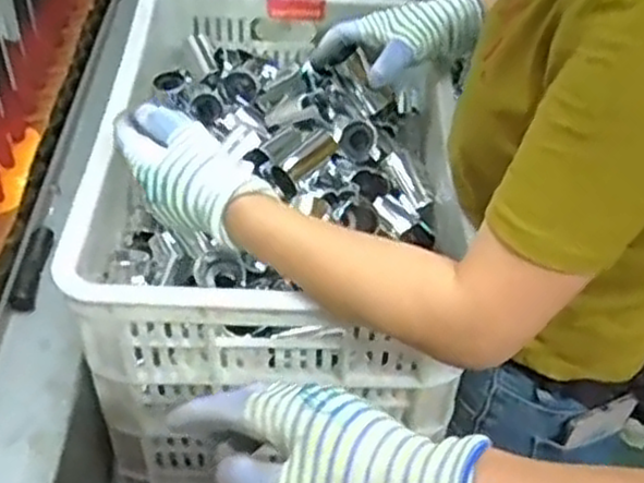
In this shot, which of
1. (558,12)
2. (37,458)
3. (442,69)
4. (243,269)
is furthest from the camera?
(442,69)

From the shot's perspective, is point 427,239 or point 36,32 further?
point 36,32

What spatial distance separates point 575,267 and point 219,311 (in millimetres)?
282

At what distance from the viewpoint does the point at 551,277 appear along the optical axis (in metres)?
0.523

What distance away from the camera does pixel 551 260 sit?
533mm

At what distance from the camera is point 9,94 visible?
3.013 ft

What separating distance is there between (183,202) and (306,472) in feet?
0.950

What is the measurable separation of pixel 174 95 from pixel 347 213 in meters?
0.266

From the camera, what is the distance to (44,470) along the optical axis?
659mm

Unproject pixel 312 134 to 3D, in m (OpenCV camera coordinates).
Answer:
(-0.010, -0.114, 0.889)

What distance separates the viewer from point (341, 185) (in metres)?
0.841

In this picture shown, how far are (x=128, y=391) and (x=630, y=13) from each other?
1.696 feet

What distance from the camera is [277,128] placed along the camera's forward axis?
909 millimetres

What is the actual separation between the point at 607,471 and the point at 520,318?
16.1 cm

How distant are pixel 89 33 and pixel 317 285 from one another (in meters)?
0.755

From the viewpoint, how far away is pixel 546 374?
71.5cm

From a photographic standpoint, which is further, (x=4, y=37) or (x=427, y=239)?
(x=4, y=37)

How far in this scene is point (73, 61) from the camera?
3.683 ft

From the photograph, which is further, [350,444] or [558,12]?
[558,12]

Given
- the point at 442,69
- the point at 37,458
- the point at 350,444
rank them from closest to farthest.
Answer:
the point at 350,444
the point at 37,458
the point at 442,69

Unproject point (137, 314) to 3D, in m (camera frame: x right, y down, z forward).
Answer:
(-0.147, 0.059, 0.656)

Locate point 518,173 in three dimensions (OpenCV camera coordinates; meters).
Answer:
(0.129, -0.044, 0.533)

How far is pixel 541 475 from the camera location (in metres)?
0.406
